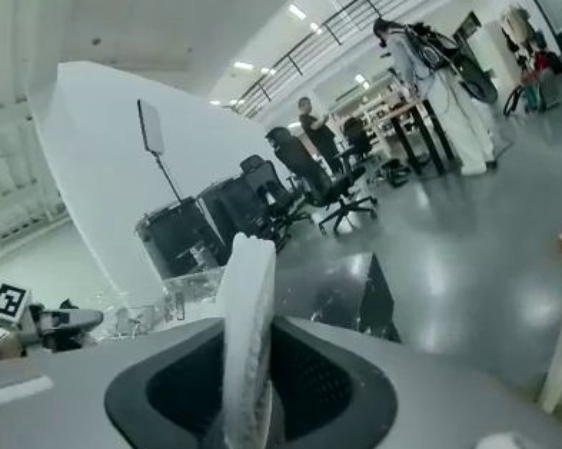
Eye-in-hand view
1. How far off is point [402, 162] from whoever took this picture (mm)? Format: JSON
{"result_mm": 2706}
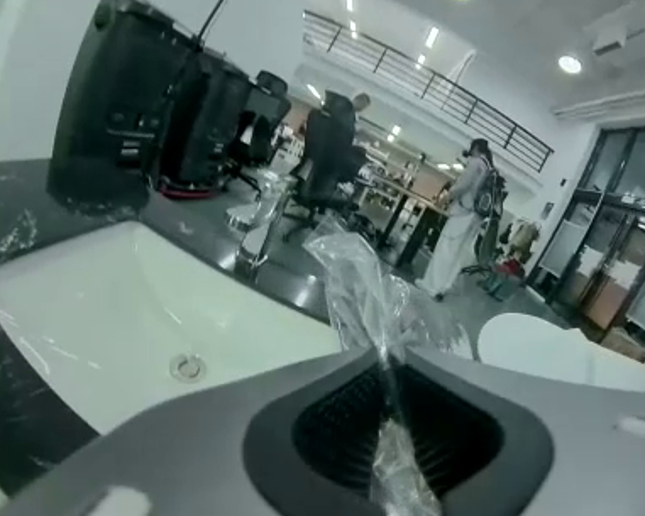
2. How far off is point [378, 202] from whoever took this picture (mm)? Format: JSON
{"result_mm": 5363}
